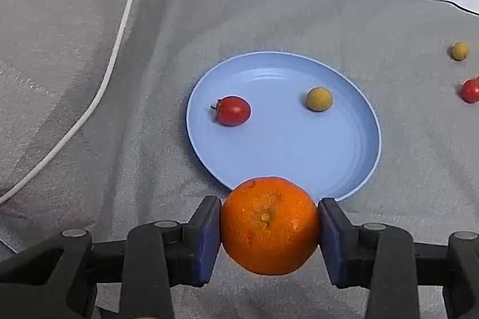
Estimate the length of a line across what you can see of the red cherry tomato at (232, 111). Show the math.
Actual size ≈ 3.6 cm
Opposite edges: (214, 111), (251, 111)
Size in pixels = 251 - 214 = 37 px
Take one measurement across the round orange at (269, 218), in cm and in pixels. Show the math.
Actual size ≈ 3.3 cm
Opposite edges: (269, 177), (269, 275)
Size in pixels = 275 - 177 = 98 px
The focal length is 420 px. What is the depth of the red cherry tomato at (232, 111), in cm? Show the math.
Distance = focal length · actual size / size in pixels = 420 · 3.6 / 37 = 40.9 cm
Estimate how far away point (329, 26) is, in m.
0.572
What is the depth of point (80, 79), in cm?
28.2
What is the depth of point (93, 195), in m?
0.292
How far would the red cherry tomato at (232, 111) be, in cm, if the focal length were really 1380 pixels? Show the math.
Distance = focal length · actual size / size in pixels = 1380 · 3.6 / 37 = 134.3 cm
